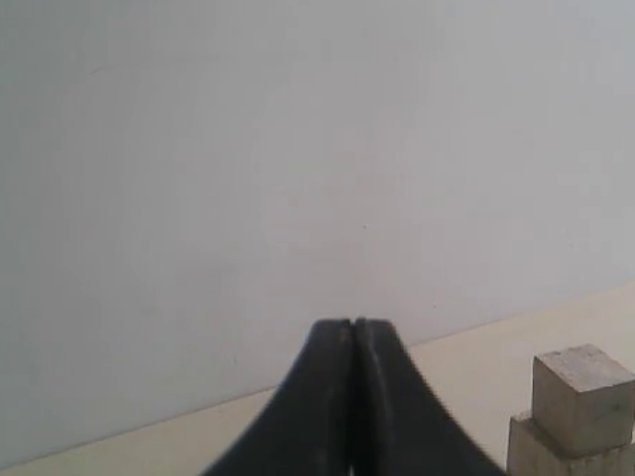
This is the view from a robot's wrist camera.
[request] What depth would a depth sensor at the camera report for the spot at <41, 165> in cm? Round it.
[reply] Approximately 59 cm
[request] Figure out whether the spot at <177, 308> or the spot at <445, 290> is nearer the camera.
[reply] The spot at <177, 308>
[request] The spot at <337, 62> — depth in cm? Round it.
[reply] Approximately 66 cm
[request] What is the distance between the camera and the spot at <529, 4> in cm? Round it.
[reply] Approximately 72 cm
